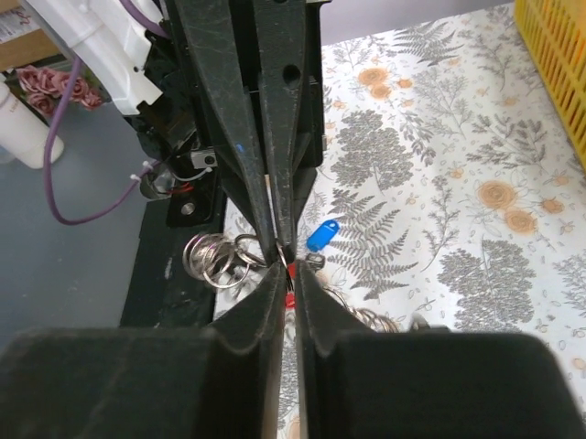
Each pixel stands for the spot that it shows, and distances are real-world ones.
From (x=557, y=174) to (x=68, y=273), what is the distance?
2.105 feet

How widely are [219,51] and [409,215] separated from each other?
325 millimetres

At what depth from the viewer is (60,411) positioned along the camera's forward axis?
0.029 meters

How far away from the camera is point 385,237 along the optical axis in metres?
0.415

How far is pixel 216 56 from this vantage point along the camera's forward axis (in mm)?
152

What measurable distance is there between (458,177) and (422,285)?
0.149m

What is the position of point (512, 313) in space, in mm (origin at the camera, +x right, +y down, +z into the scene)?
(209, 86, 340)

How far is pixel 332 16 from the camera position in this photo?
0.667 metres

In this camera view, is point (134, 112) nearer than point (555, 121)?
Yes

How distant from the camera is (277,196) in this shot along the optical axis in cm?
15.0

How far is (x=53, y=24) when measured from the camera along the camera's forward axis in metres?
0.354

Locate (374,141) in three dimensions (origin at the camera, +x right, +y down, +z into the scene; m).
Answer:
(0.112, -0.114, 0.498)

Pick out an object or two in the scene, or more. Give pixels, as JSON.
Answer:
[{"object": "red key", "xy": [289, 298]}]

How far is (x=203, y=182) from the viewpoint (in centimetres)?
52.7

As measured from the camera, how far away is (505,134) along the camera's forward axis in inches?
17.74

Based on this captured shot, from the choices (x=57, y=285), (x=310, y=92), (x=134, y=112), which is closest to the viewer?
(x=310, y=92)

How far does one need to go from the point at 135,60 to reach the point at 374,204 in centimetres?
31.4

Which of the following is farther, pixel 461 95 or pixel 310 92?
pixel 461 95
